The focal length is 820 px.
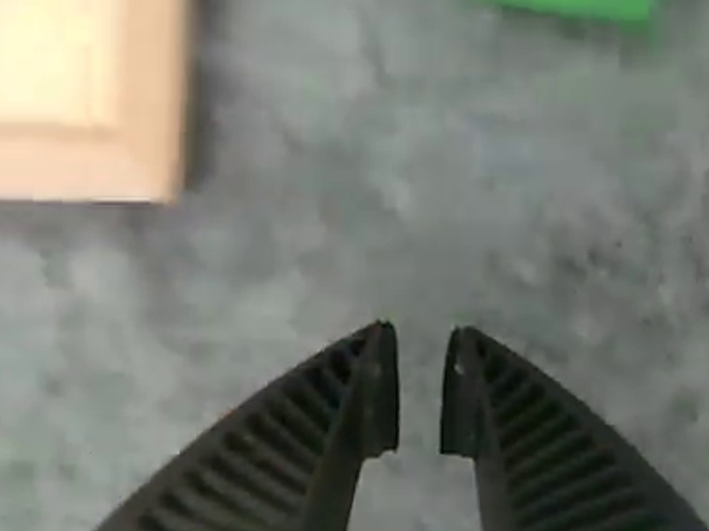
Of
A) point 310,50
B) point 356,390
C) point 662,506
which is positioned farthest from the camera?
point 310,50

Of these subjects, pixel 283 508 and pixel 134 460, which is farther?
pixel 134 460

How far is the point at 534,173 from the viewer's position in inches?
5.77

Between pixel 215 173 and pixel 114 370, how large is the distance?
38mm

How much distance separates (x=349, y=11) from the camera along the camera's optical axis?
14.4cm

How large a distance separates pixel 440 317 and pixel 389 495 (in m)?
0.03

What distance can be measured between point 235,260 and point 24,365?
3.8 centimetres

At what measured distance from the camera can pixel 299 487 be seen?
0.313 ft

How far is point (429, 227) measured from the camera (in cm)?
14.7

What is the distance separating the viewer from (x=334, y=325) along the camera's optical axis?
148 mm

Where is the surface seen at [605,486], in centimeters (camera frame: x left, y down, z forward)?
(-2.9, 2.5, 9.3)

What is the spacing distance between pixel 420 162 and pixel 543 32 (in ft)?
0.11

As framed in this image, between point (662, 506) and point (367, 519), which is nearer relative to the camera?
point (662, 506)

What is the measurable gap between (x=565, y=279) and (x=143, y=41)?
8.3cm

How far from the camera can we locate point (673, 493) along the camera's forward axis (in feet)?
0.30

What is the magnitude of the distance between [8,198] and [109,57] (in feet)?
0.09

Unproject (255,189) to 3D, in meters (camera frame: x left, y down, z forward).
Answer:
(0.017, -0.013, 0.146)

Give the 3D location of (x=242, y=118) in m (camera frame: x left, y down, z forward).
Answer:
(0.019, -0.025, 0.145)

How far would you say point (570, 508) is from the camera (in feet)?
0.30

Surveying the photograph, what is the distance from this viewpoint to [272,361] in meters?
0.15

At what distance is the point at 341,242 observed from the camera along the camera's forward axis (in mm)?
147

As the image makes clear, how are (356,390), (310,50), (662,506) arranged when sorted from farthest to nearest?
(310,50), (356,390), (662,506)

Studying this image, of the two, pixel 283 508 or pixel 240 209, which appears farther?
pixel 240 209
